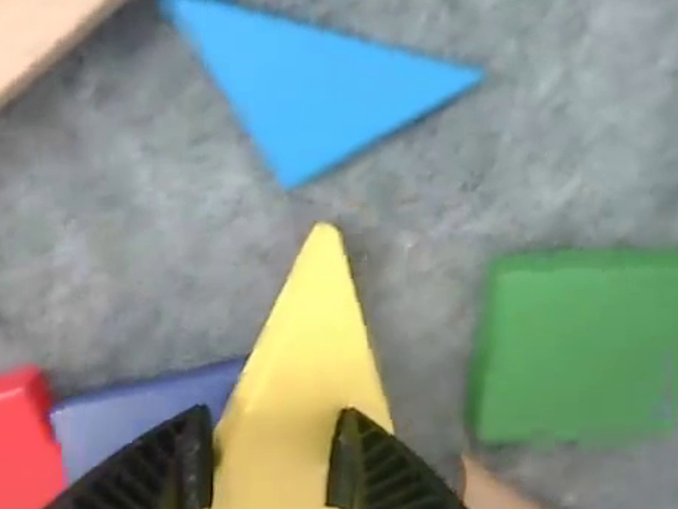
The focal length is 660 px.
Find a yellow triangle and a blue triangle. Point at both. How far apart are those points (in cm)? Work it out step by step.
Yellow triangle: at (301, 342), depth ≈ 12.3 cm
Blue triangle: at (316, 84), depth ≈ 10.6 cm
Offset in the image plane ≈ 4.2 cm
Depth offset = 12.3 - 10.6 = 1.7 cm
Straight-line distance = √(offset in the image plane² + depth offset²) = √(4.2² + 1.7²) = 4.5 cm
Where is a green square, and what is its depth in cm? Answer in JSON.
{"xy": [586, 348], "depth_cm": 12.3}
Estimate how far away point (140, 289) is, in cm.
13.3
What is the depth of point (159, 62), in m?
0.113
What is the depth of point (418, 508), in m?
0.098
